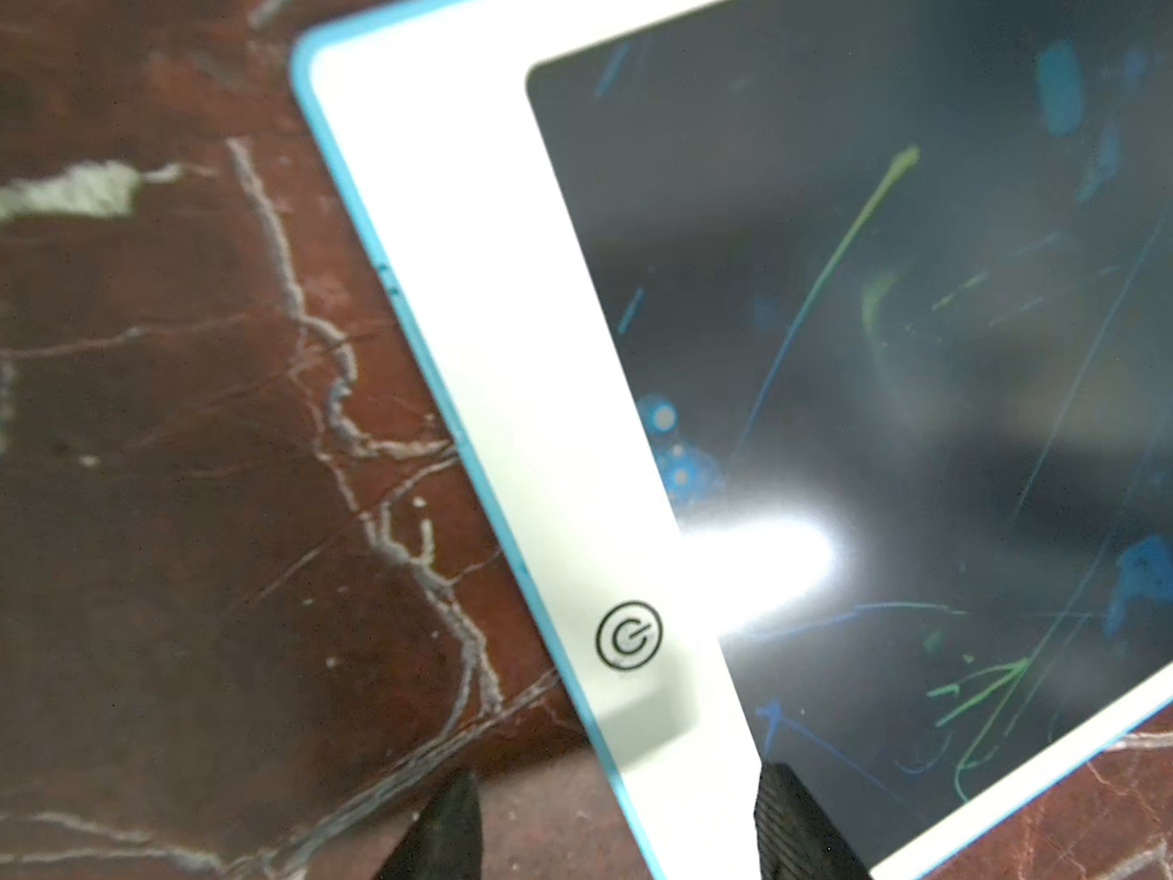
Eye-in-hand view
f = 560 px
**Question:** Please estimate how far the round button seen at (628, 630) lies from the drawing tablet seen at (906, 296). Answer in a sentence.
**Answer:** It's about 7.8 centimetres.

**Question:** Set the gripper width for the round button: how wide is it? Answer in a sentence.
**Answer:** My estimate is 1.3 centimetres.

